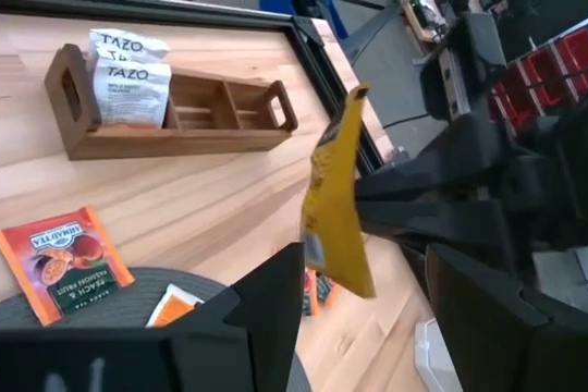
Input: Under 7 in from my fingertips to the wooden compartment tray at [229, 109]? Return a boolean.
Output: False
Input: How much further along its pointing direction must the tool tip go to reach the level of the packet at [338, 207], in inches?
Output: Around 0.4 in
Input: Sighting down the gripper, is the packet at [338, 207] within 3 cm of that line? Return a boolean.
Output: True
